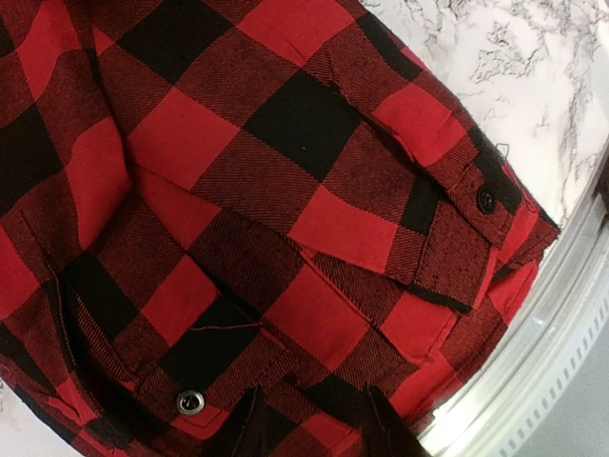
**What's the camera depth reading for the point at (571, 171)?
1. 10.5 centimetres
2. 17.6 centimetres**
2

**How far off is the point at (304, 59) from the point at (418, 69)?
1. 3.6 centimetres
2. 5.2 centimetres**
2

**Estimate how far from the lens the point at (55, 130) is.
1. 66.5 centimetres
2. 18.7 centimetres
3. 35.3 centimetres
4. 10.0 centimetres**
4

